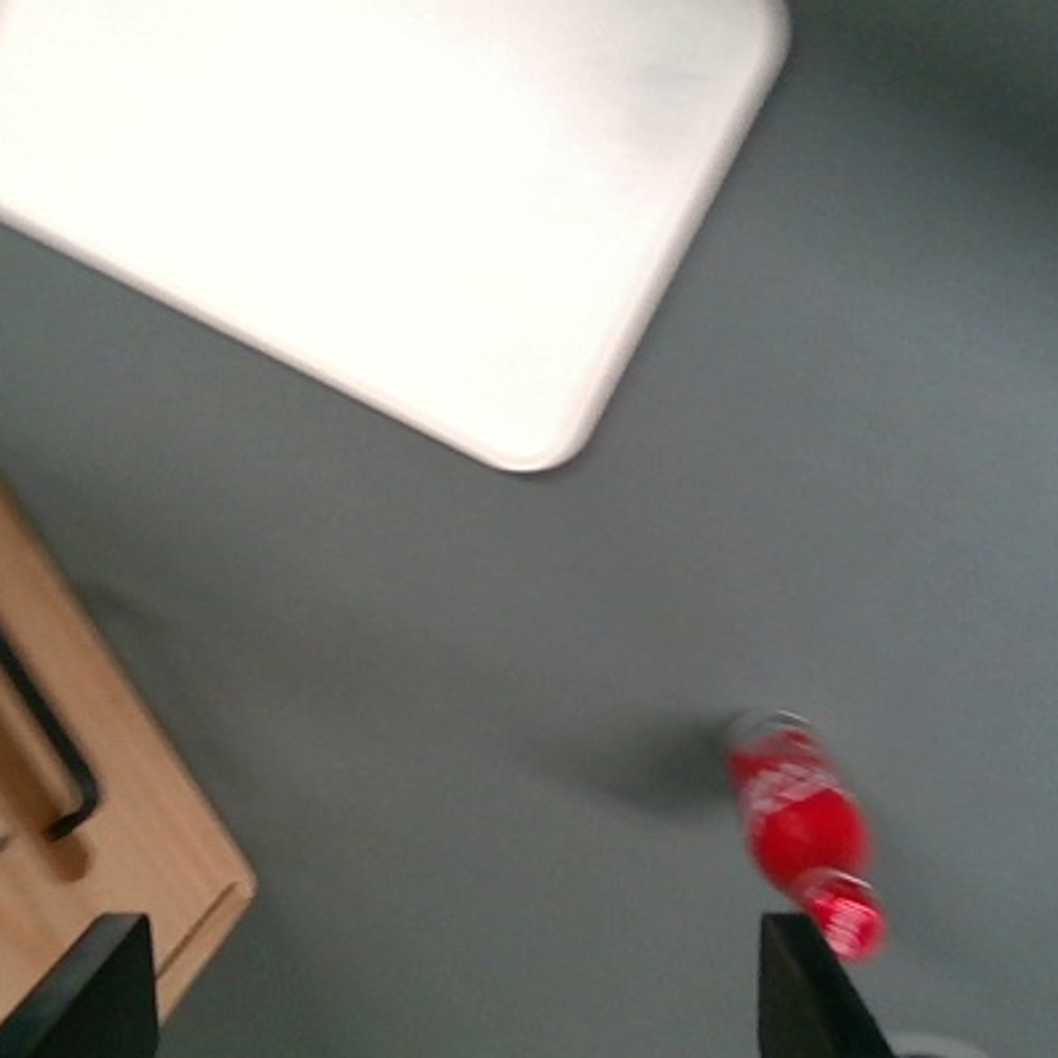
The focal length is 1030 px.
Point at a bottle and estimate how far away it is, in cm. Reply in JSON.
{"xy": [808, 840], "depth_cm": 43.7}
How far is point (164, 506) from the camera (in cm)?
57.8
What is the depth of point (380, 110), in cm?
52.6
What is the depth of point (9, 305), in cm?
56.4
